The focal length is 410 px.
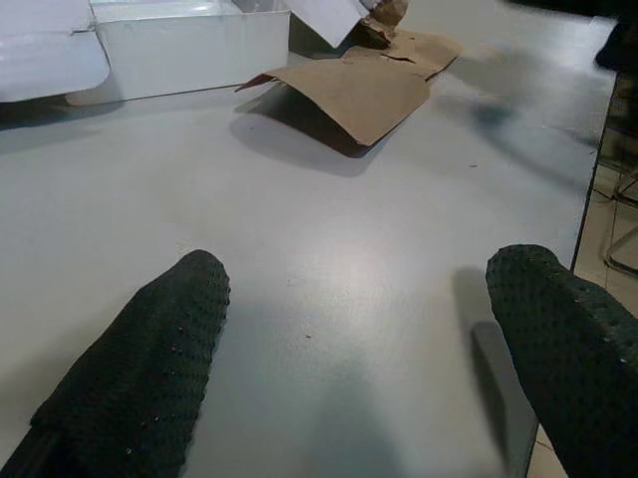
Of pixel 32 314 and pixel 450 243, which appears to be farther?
pixel 450 243

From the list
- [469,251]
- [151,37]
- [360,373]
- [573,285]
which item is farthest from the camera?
[151,37]

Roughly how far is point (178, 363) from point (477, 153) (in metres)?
0.14

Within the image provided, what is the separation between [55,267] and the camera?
10.8 centimetres

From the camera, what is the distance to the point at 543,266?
79 millimetres

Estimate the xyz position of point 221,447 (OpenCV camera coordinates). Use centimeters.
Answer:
(-2.0, 4.2, 8.0)

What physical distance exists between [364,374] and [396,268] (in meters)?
0.04

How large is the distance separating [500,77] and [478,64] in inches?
0.69

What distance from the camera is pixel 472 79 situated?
0.22 metres

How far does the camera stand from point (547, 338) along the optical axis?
2.89 inches

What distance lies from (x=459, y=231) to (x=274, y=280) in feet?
0.20

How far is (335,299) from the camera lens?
109mm

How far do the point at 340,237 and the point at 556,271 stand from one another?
0.06m

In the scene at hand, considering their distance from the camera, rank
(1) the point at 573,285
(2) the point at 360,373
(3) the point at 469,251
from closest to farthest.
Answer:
(1) the point at 573,285 < (2) the point at 360,373 < (3) the point at 469,251

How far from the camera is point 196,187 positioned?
5.40 inches

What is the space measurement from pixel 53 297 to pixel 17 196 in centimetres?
4.6

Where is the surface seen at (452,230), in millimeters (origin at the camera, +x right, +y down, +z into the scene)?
(42, -3, 131)

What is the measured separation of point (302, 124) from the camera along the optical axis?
6.67 inches

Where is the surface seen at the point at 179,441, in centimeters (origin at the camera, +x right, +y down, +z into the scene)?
(-2.5, 3.5, 6.9)

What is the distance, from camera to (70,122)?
157 millimetres

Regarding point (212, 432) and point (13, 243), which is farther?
point (13, 243)

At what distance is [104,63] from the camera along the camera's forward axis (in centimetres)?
15.2

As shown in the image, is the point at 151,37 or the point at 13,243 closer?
the point at 13,243
